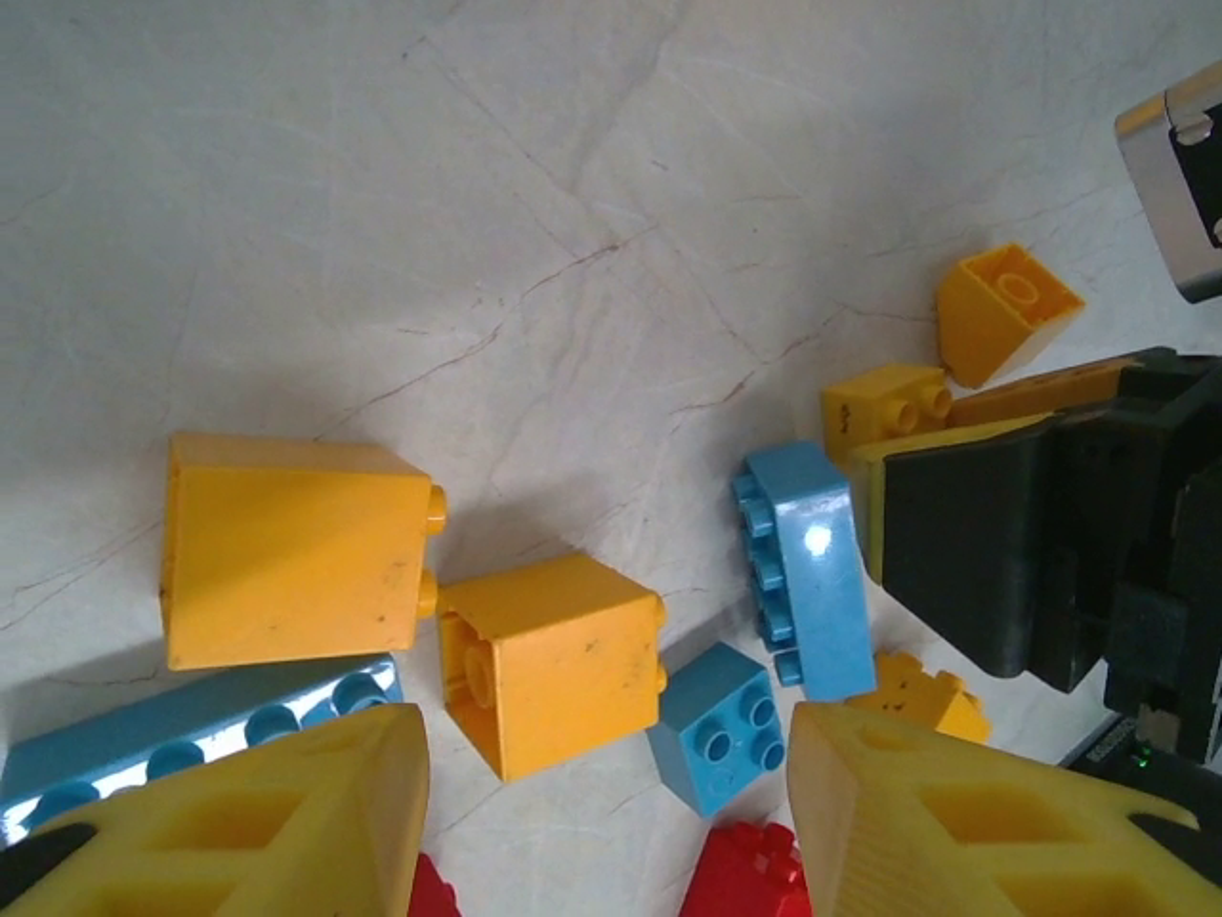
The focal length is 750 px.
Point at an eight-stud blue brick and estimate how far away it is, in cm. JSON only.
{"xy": [791, 491], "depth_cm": 18.3}
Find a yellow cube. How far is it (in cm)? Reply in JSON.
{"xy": [554, 673], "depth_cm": 14.9}
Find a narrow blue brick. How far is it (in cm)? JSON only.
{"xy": [222, 715], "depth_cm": 13.1}
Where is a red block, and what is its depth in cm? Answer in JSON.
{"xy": [749, 870], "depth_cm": 21.6}
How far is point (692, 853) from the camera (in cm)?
22.8
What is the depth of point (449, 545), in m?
0.167
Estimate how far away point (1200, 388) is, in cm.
15.5
